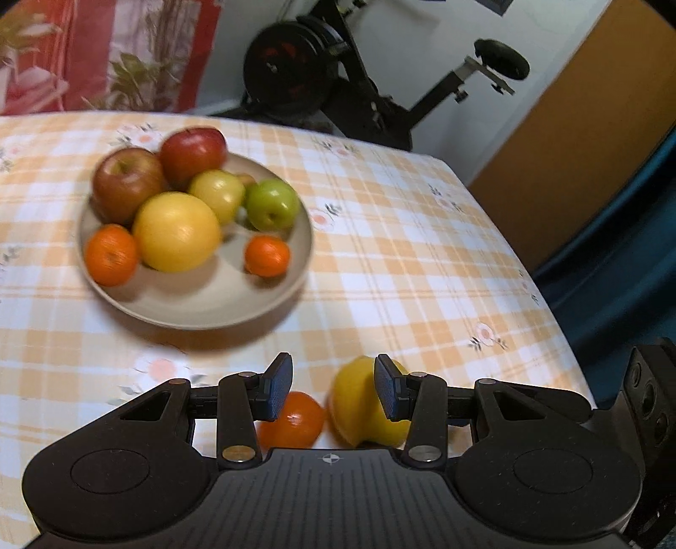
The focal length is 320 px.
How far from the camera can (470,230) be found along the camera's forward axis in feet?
1.46

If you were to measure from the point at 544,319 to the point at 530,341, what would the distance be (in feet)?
0.26

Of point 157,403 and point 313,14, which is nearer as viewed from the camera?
point 157,403

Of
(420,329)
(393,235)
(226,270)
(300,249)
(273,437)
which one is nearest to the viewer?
(273,437)

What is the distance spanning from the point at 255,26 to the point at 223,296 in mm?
1508

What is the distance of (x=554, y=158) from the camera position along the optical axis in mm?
608

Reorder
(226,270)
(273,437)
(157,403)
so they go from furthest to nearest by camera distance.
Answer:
(226,270), (273,437), (157,403)

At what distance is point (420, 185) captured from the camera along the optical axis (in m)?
0.46

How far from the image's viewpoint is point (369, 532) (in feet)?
0.12

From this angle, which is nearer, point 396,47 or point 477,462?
point 477,462

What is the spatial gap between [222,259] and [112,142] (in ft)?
0.72

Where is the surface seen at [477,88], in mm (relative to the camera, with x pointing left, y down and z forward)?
(-608, -825, 1023)

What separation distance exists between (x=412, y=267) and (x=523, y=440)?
283mm

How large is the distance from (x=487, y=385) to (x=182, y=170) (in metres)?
0.25

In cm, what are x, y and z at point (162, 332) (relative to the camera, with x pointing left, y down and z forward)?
(11.5, 3.2, 19.2)

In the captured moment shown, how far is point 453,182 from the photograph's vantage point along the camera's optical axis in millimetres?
540

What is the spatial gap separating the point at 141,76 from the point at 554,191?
1.10 meters

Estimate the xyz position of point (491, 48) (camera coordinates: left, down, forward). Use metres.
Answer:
(-0.484, -0.720, 0.659)

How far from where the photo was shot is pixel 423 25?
954 mm

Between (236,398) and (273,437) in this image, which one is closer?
(236,398)

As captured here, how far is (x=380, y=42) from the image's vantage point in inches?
42.98

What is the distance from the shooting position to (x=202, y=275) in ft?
0.74

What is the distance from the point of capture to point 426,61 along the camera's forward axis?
3.463 feet
